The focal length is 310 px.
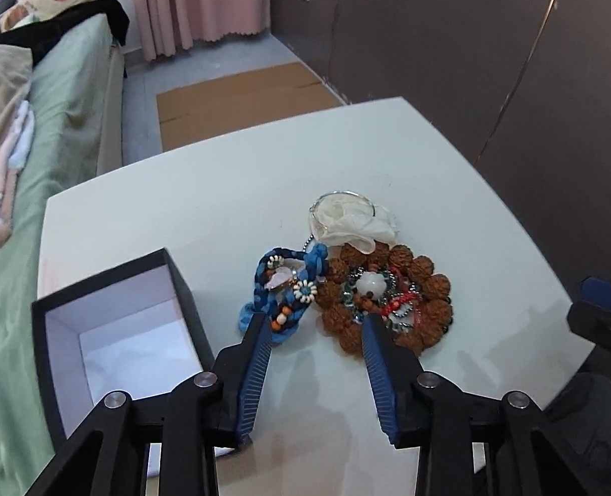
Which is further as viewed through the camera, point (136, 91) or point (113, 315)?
point (136, 91)

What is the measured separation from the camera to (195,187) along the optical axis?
0.842 ft

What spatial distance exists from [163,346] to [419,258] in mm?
184

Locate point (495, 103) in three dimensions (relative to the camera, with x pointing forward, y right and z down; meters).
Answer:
(0.517, 0.404, -0.308)

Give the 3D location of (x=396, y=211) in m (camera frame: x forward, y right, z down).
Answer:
(0.253, 0.077, -0.030)

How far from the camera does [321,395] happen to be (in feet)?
0.577

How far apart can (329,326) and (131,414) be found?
0.457ft

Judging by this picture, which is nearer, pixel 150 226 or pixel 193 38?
pixel 150 226

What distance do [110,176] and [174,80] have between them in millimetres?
1194

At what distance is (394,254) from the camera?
0.207 m

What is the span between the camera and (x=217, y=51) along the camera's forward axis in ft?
4.322

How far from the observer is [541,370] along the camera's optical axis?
0.574 feet

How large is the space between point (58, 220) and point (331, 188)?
267 millimetres

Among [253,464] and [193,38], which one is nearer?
[253,464]

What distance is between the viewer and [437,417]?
2.40 inches

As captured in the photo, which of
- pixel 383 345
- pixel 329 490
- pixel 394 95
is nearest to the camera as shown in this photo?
pixel 383 345

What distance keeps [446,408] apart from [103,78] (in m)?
0.986

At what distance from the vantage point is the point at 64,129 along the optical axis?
0.353 metres

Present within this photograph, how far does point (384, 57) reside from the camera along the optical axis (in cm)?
77.6

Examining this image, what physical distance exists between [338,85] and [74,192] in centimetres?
107.3

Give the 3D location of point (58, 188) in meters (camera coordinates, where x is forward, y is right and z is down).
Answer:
(0.301, -0.320, -0.075)

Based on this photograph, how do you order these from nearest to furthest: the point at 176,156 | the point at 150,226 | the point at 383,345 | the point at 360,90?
the point at 383,345, the point at 150,226, the point at 176,156, the point at 360,90

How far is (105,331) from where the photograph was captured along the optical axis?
18.2 cm
